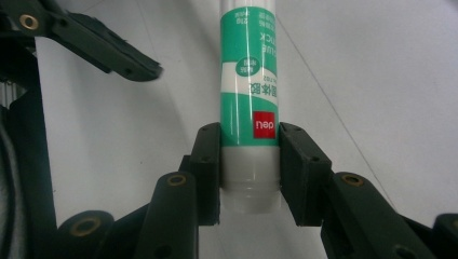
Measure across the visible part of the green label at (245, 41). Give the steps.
True size ≈ 1.8 cm
Edge pixels: (222, 42), (275, 40)
Apparent size = √((275 − 222)² + (42 − 40)²) = 53 px
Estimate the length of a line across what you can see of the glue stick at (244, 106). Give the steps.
True size ≈ 1.9 cm
Edge pixels: (221, 107), (276, 106)
Apparent size = √((276 − 221)² + (107 − 106)²) = 55 px
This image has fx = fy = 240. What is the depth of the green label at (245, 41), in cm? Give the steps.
Distance = focal length × true size / apparent size = 240 × 1.8 / 53 = 8.2 cm
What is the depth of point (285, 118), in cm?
14.2
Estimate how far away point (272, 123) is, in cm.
7.8
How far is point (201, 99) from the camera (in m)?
0.161
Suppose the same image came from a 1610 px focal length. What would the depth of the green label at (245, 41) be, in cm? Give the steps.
Distance = focal length × true size / apparent size = 1610 × 1.8 / 53 = 54.7 cm
